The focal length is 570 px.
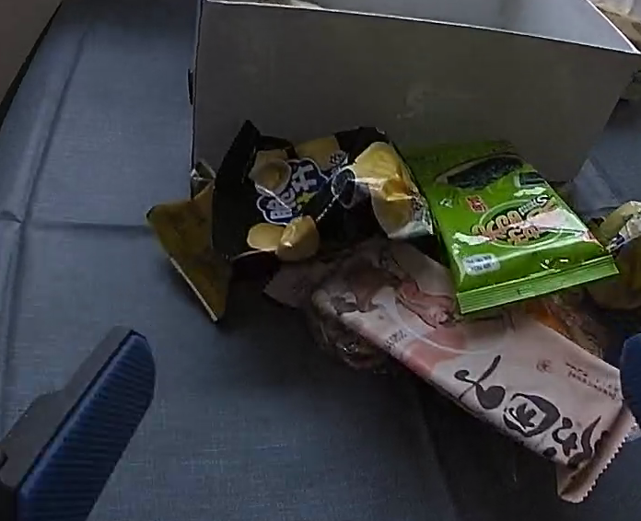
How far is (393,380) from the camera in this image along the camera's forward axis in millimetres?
279

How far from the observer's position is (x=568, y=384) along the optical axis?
222mm

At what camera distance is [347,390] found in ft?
0.90

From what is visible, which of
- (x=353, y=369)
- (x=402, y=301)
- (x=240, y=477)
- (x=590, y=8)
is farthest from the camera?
(x=590, y=8)

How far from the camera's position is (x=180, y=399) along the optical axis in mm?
256

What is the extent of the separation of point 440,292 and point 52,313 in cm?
19.5

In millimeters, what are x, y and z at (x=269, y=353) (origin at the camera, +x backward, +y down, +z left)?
(-280, 47, 26)

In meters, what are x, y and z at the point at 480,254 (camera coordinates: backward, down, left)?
(-0.257, -0.002, -0.074)

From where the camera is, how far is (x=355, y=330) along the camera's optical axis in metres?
0.27

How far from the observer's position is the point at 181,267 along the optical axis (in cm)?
28.8

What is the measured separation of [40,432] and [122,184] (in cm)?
27.3

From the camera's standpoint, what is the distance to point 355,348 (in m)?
0.27

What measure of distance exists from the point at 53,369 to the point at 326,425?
0.436ft

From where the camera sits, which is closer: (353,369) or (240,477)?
(240,477)

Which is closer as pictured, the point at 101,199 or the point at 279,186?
the point at 279,186

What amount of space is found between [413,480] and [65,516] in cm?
19.6

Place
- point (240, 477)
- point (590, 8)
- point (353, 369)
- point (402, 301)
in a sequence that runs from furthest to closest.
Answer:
point (590, 8), point (353, 369), point (402, 301), point (240, 477)

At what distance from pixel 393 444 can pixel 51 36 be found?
42.3cm

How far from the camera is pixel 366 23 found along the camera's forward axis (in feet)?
0.92

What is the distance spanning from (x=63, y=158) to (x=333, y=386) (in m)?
0.22

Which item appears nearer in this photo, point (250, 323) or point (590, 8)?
point (250, 323)

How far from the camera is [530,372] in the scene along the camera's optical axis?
0.23 m

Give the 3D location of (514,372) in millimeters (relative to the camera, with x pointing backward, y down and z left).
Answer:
(-229, 50, -81)
